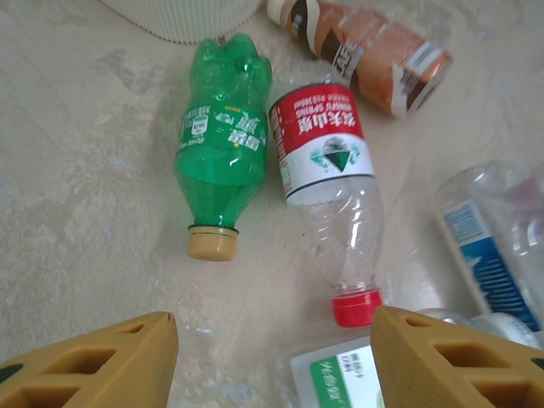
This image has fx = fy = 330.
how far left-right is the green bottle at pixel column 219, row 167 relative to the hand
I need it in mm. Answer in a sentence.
Taken left-right from the claw, the green bottle at pixel column 219, row 167 is located 32 mm to the left.
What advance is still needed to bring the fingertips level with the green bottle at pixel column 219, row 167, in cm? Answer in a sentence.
Projected onto the approach axis, the distance from the fingertips to the green bottle at pixel column 219, row 167 comes to 12.2 cm.
